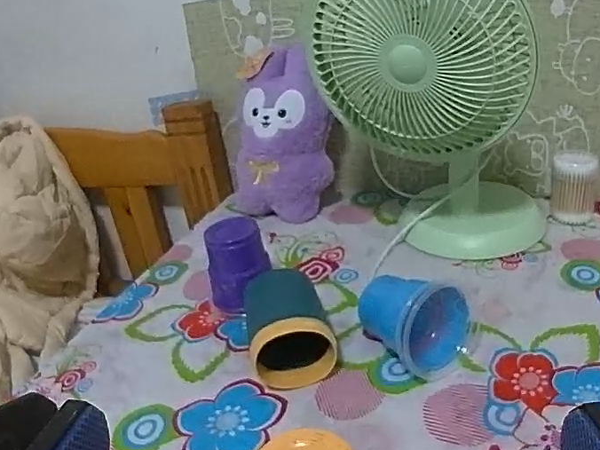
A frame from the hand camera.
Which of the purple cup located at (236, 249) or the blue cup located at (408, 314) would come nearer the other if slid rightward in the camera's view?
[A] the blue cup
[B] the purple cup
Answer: [B] the purple cup
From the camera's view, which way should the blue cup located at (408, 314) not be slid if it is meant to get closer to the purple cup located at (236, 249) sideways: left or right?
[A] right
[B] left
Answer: [A] right
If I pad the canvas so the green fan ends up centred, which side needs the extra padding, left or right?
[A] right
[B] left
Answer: [A] right
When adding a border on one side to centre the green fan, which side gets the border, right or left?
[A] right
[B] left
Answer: [A] right
